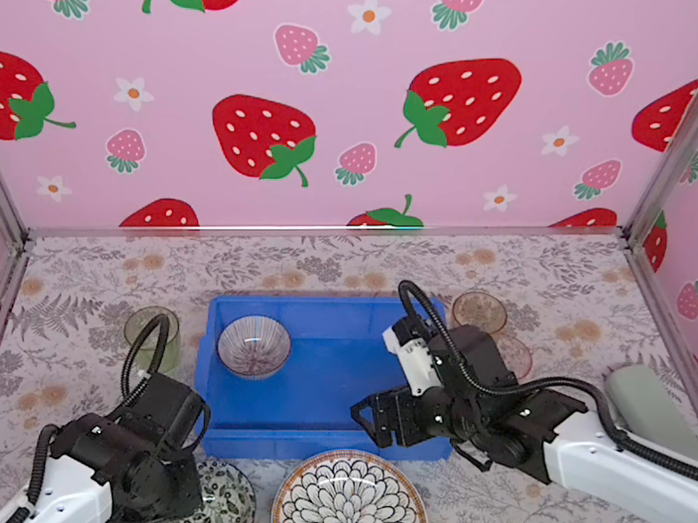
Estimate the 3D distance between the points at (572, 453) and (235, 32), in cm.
72.9
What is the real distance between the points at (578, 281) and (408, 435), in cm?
59.0
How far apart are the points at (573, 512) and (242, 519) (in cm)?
45.8
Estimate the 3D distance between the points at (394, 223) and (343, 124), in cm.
25.5
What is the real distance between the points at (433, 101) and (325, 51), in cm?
19.9
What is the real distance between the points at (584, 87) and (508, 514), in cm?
67.7
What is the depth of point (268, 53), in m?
1.00
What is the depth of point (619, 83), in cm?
104.6
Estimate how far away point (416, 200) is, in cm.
123.4
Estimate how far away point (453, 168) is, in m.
1.17
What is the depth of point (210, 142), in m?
1.13
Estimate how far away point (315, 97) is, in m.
1.06
